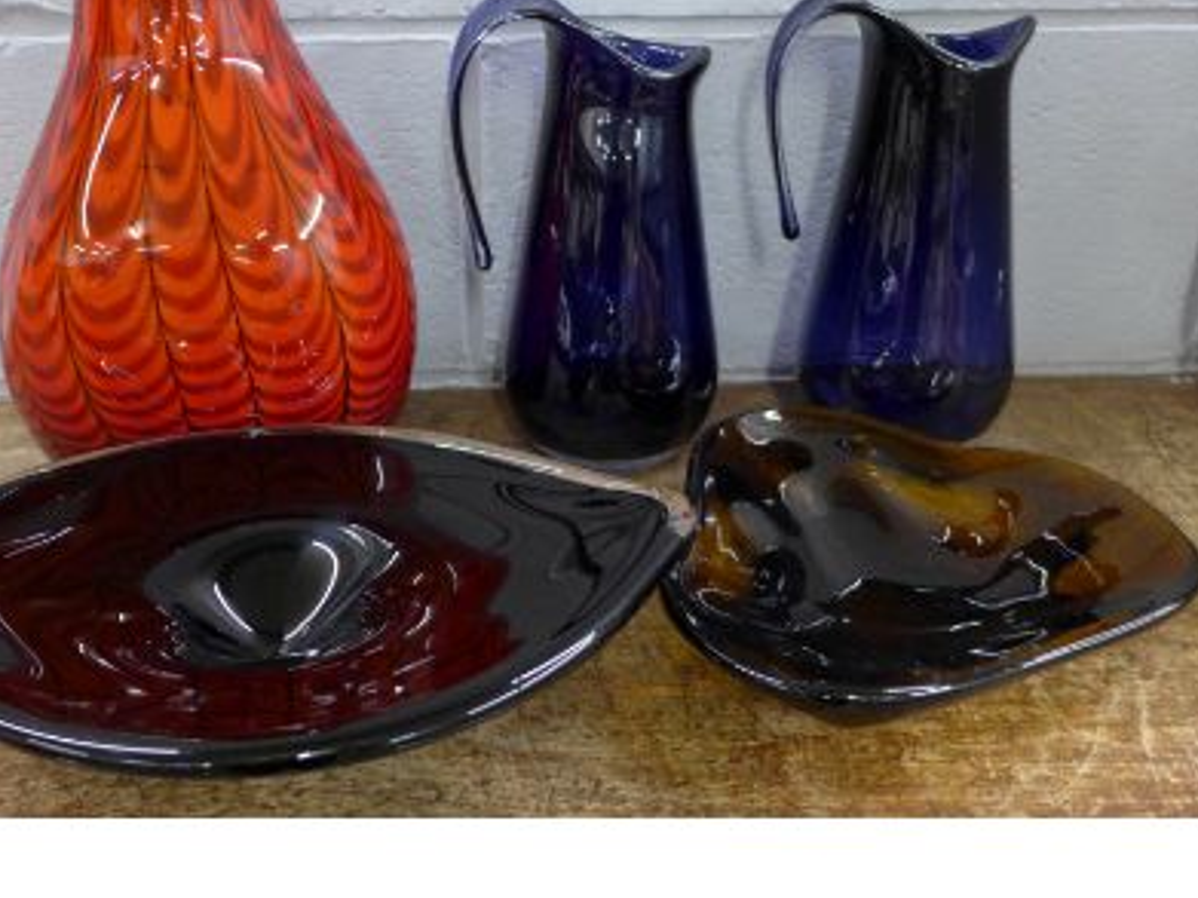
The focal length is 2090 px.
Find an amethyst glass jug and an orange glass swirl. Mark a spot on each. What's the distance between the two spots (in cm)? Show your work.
Amethyst glass jug: at (605, 240), depth ≈ 102.9 cm
Orange glass swirl: at (194, 182), depth ≈ 97.1 cm
Gap across the image ≈ 19.5 cm
Depth gap = 102.9 − 97.1 = 5.8 cm
Total distance = √(gap across the image² + depth gap²) = √(19.5² + 5.8²) = 20.3 cm
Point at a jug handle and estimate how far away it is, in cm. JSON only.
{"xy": [458, 78], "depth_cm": 101.6}
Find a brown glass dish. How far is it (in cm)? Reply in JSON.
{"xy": [255, 593], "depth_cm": 96.0}
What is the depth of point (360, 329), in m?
1.01
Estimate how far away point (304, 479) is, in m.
1.00
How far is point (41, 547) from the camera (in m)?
0.95
